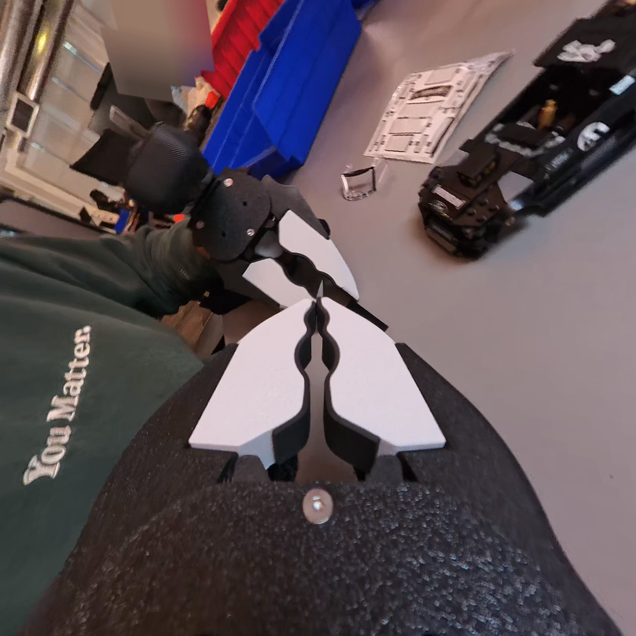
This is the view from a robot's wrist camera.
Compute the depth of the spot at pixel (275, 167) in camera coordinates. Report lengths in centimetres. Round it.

43 cm.

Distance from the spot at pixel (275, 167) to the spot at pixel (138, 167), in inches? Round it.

13 in.

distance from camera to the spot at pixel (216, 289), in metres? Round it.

0.40 m.

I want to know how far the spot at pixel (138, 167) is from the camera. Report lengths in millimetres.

134 mm.

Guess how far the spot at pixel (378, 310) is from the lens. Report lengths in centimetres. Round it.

22 cm.

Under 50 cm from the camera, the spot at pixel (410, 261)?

Yes.

